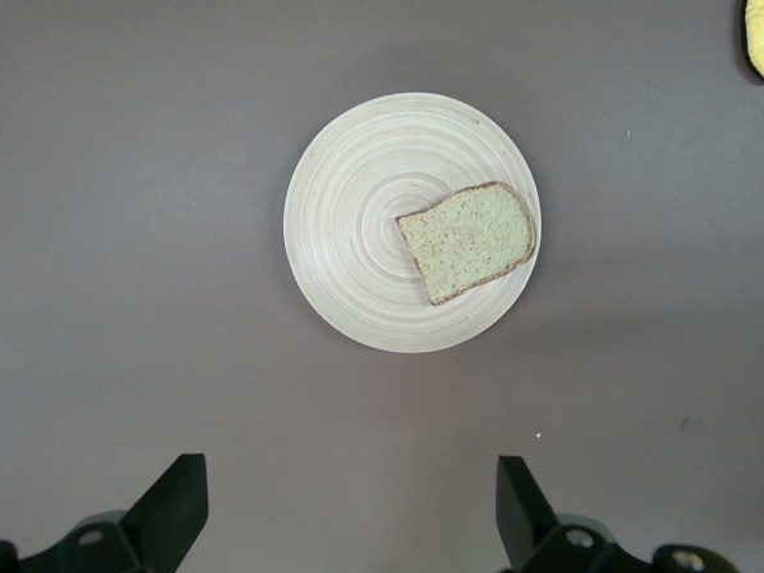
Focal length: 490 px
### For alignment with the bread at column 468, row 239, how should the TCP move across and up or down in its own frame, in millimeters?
right by 110, then up by 95

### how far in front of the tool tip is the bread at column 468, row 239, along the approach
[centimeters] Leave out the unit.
42.3

